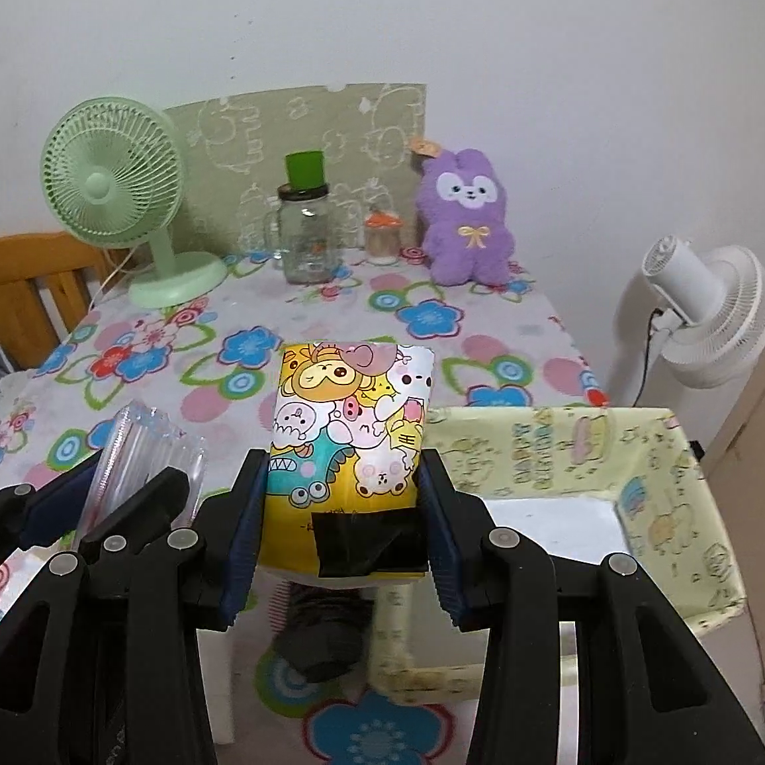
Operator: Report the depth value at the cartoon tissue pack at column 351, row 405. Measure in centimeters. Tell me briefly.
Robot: The camera is separated from the cartoon tissue pack at column 351, row 405 by 12.0cm.
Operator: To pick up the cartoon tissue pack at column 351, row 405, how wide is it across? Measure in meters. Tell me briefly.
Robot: In reality, the cartoon tissue pack at column 351, row 405 is 0.041m wide.
